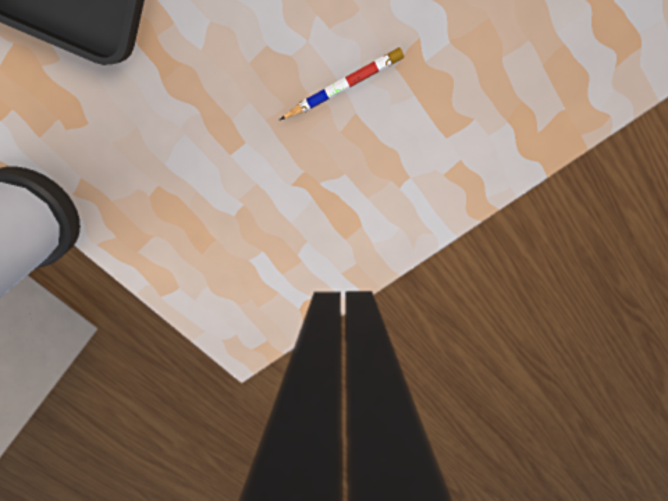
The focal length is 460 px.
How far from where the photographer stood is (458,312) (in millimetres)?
1559

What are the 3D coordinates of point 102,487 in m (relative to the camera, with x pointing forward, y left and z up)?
(1.983, 0.976, -1.003)

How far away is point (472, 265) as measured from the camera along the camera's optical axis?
1474mm

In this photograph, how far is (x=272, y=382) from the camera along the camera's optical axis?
5.600 ft

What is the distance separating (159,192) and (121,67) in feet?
0.340

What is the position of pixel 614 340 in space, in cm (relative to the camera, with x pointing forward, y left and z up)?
(160.9, -99.8, -31.9)

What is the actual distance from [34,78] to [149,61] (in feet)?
0.306

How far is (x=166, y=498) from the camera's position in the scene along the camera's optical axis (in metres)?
2.016

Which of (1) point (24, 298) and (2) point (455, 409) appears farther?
(2) point (455, 409)

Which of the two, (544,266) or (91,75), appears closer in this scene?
(91,75)

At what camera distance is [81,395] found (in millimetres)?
1743

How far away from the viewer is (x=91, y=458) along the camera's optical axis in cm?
190.0

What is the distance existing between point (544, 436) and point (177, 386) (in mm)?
1451

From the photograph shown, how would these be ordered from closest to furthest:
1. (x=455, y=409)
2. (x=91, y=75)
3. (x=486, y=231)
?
(x=91, y=75) → (x=486, y=231) → (x=455, y=409)

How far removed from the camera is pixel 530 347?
1.625 metres

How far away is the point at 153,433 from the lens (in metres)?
1.832

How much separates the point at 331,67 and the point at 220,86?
9.0 centimetres
